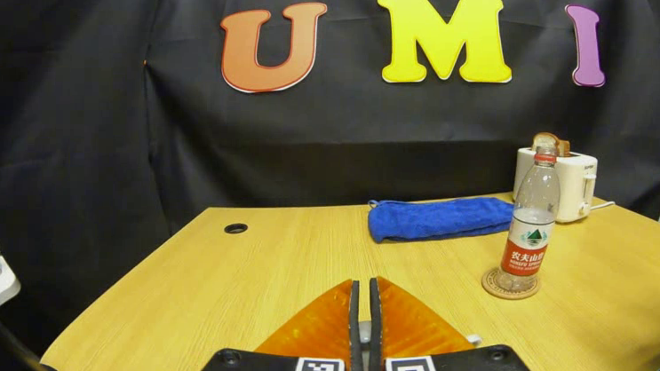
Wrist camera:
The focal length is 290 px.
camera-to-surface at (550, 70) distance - 0.528 m
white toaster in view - 1
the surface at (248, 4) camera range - 0.633 m
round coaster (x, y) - (500, 292)
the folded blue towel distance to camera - 0.537 m
